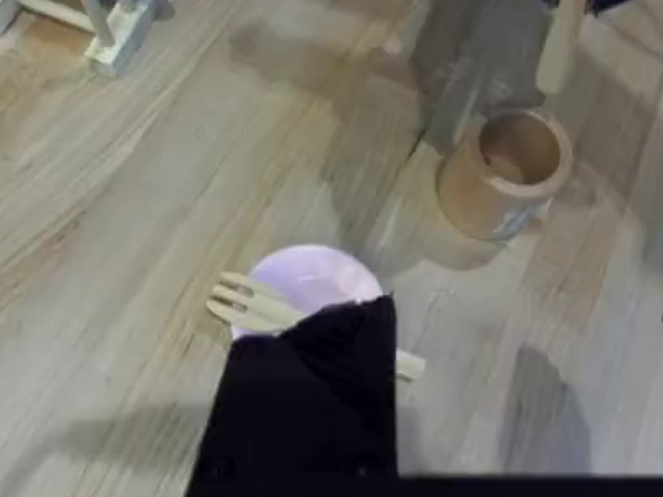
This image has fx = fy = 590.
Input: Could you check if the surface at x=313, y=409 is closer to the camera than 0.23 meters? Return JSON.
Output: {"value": true}
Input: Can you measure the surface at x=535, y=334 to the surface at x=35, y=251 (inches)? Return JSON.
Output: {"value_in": 10.5}
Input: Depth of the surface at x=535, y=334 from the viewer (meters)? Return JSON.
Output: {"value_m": 0.322}
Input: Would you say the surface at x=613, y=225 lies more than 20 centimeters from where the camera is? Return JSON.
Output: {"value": true}
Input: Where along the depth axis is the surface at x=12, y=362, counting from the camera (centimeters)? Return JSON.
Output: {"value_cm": 29.7}
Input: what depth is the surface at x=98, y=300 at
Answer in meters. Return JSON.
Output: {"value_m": 0.311}
